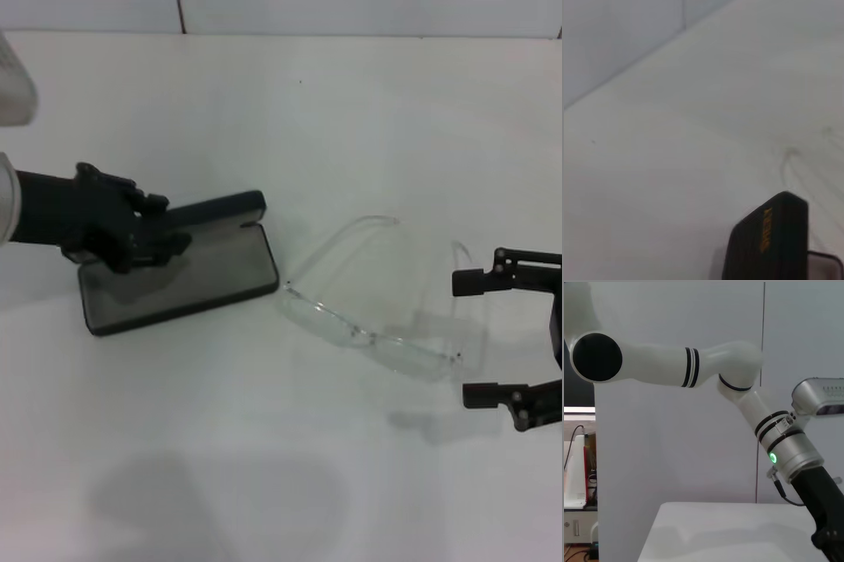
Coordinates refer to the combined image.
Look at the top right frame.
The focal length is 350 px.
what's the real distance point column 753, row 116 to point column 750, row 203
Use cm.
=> 11.4 cm
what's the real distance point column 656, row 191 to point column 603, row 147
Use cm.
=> 8.6 cm
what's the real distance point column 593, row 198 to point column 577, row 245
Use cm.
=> 4.7 cm
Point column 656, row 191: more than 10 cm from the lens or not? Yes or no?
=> yes
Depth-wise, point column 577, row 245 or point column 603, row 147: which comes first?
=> point column 577, row 245
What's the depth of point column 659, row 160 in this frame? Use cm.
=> 35.8 cm
